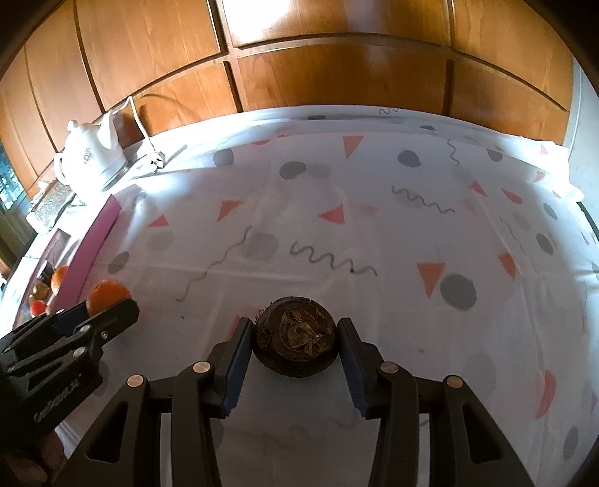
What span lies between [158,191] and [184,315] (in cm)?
20.2

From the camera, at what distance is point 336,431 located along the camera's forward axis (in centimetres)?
9.3

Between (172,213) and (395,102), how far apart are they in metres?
0.388

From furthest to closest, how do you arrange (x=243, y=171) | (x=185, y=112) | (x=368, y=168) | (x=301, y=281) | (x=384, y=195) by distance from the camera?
(x=185, y=112) > (x=243, y=171) > (x=368, y=168) > (x=384, y=195) > (x=301, y=281)

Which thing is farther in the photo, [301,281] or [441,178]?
[441,178]

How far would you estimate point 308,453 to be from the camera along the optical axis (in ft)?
0.283

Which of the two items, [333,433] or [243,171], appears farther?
[243,171]

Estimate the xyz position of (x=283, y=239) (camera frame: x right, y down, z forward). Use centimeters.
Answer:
(-0.8, -1.7, 18.2)

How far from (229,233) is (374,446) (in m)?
0.189

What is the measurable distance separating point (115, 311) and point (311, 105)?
15.99 inches

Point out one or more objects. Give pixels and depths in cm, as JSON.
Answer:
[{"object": "dark brown round fruit", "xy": [296, 339], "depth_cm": 10.2}]

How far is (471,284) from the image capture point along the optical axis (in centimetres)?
13.0

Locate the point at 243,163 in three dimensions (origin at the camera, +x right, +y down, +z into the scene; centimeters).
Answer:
(-6.3, -12.1, 26.2)

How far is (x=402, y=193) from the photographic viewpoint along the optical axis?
7.82 inches

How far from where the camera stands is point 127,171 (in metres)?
0.377

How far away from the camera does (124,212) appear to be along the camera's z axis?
250 millimetres

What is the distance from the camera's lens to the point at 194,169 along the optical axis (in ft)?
0.904

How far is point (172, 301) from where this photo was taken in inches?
6.09
